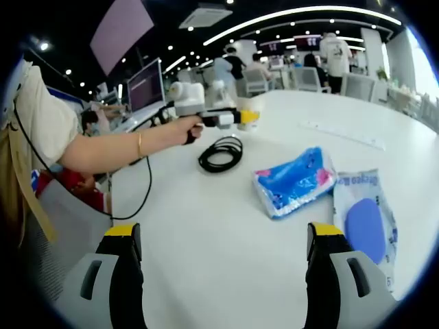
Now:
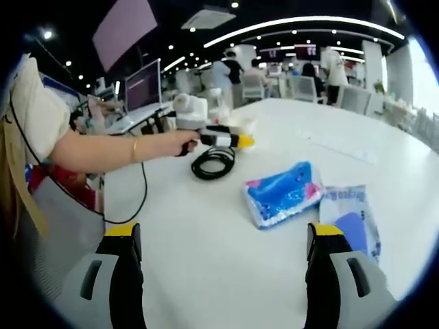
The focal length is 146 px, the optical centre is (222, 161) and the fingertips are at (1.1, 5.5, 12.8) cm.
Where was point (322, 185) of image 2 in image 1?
[334, 171]
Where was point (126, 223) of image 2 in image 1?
[130, 218]
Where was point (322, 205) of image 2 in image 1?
[336, 191]
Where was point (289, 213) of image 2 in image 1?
[302, 201]
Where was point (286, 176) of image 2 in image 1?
[296, 163]
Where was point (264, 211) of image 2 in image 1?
[276, 200]
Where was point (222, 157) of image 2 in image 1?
[230, 149]
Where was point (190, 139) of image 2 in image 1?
[193, 125]
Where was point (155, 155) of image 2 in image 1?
[160, 147]
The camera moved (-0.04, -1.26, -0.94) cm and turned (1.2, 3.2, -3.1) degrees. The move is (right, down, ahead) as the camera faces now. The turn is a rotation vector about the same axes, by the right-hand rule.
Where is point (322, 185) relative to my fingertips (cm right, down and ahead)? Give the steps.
Same point in image 1: (334, 171)
Lens distortion: too large to triangulate
Depth: about 21.1 cm
Right of the camera: about 17.5 cm
Down from the camera: about 4.2 cm
Offset = (right, down, depth) - fingertips = (17.5, 4.2, 21.1) - (1.1, 5.5, 12.8) = (16.4, -1.3, 8.3) cm
Would the fingertips close on that exact spot? no
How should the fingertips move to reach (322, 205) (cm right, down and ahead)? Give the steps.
Same point in image 1: (336, 191)
Lens distortion: too large to triangulate
Depth: about 18.8 cm
Right of the camera: about 16.3 cm
Down from the camera: about 7.1 cm
Offset = (right, down, depth) - fingertips = (16.3, 7.1, 18.8) - (1.1, 5.5, 12.8) = (15.2, 1.6, 6.0) cm
Would the fingertips close on that exact spot? no
